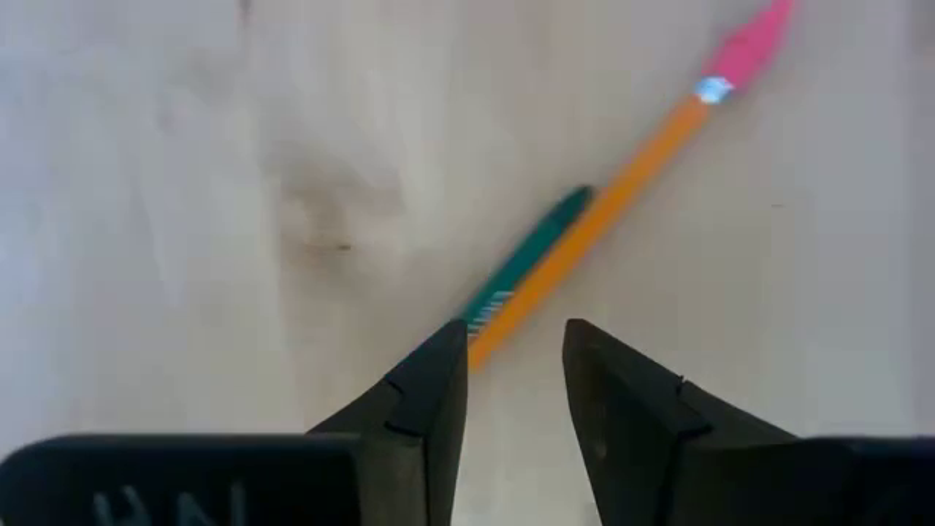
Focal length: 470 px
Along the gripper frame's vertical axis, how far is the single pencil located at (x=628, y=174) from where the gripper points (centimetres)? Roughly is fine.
up by 3
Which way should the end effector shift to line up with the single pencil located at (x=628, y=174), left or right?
right
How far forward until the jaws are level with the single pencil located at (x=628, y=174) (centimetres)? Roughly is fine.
4
